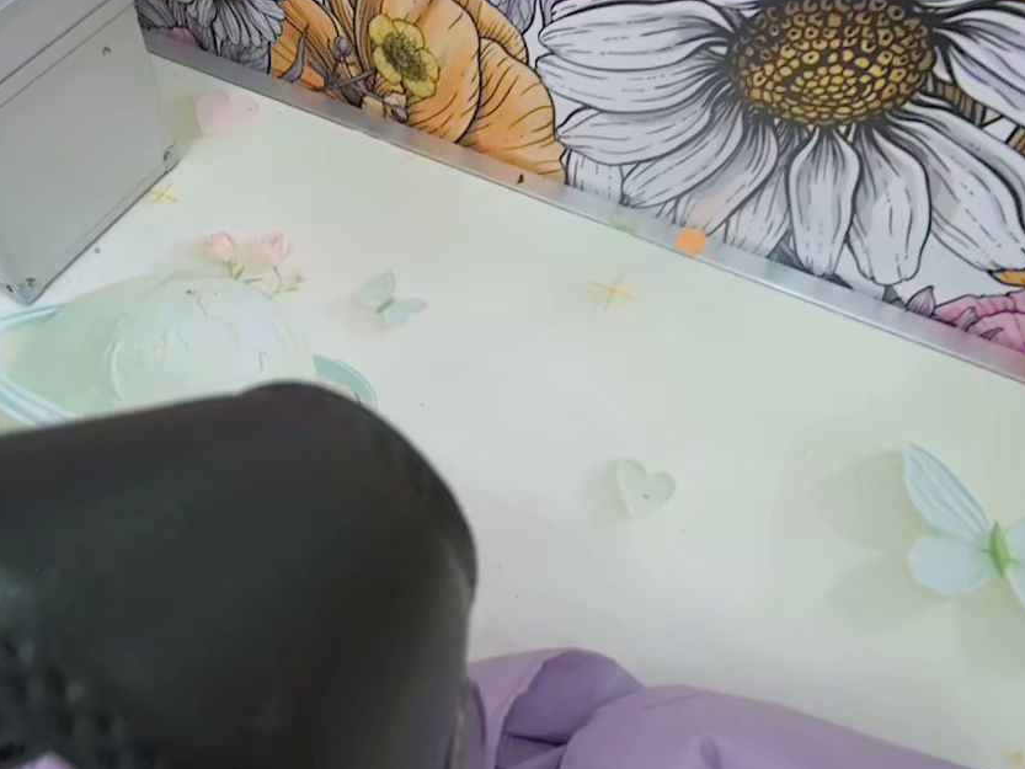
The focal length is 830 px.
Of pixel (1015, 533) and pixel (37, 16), pixel (37, 16) is higher.
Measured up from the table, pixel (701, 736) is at 6.9 centimetres.
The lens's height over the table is 42.0 centimetres.
